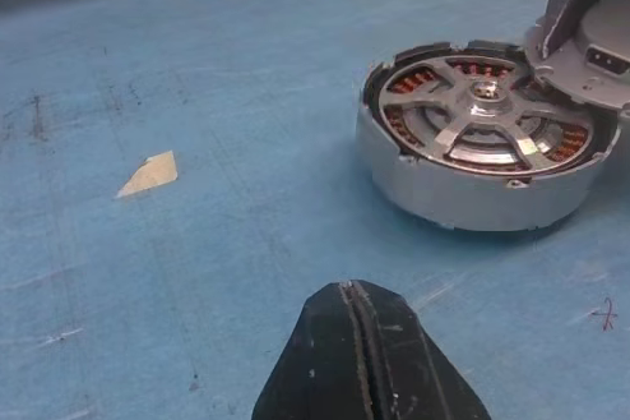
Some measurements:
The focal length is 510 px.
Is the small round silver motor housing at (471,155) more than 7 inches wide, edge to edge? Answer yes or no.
No.
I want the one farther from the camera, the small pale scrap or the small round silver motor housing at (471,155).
The small pale scrap.
